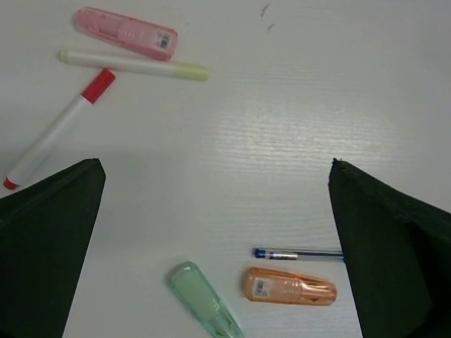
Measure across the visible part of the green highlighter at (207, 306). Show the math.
Actual size ≈ 2.5 cm
Opposite edges: (194, 316), (220, 298)
Size in the image = √((220 - 194)² + (316 - 298)²) = 32 px
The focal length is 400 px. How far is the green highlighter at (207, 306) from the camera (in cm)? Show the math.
Distance = focal length × actual size / size in the image = 400 × 2.5 / 32 = 31.2 cm
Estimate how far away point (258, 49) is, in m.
0.362
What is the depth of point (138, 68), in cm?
33.5
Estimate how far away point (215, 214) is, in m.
0.345
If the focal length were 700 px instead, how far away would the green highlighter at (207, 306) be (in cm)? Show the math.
Distance = focal length × actual size / size in the image = 700 × 2.5 / 32 = 54.7 cm
